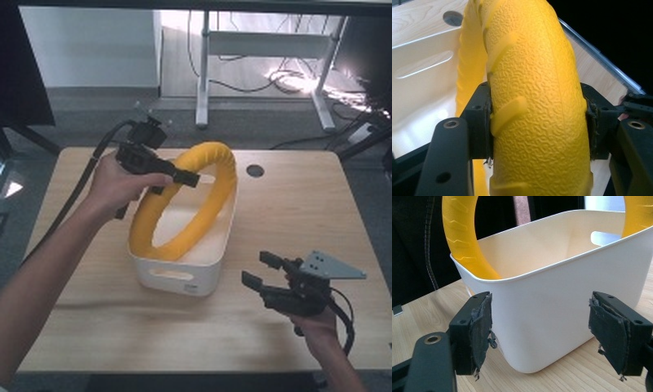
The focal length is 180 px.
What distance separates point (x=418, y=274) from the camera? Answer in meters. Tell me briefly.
Point (x=418, y=274) has a depth from the camera of 1.119 m.
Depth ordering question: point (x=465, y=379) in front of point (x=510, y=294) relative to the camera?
No
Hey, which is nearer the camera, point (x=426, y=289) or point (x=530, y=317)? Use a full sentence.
In this photo, of point (x=426, y=289) and point (x=530, y=317), the one closer to the camera is point (x=530, y=317).
